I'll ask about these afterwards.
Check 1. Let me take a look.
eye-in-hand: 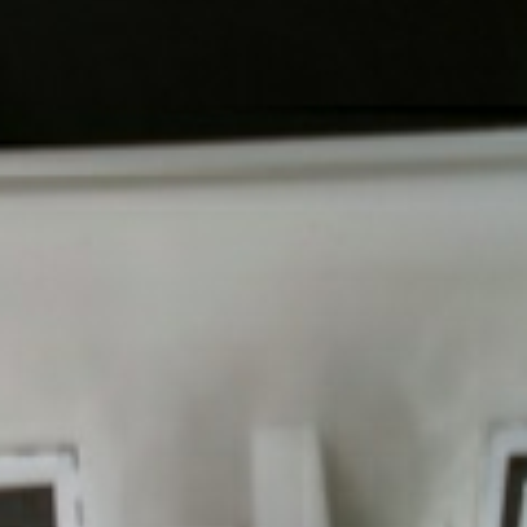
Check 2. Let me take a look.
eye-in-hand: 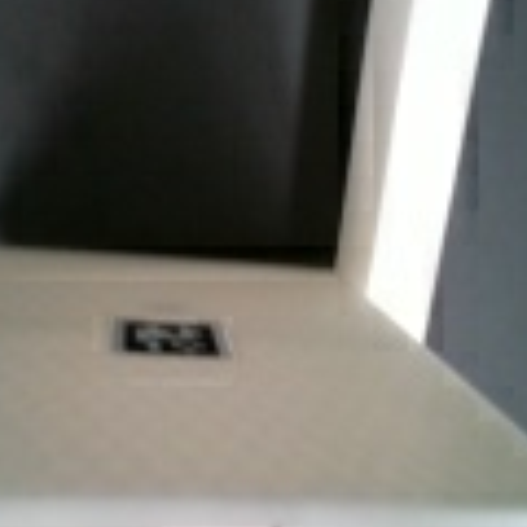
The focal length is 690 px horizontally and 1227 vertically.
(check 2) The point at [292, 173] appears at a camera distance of 22.3 cm.
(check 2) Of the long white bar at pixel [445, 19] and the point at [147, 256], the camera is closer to the long white bar at pixel [445, 19].
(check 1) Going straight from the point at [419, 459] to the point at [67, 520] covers 5.5 cm.
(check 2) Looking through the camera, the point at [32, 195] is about 21.3 cm away.
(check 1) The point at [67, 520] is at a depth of 10.9 cm.
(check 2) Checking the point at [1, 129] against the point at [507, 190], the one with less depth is the point at [1, 129].
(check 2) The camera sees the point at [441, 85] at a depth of 18.7 cm.
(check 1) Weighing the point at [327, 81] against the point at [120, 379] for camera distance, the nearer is the point at [120, 379].
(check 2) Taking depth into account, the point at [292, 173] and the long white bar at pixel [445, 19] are 6.0 cm apart.
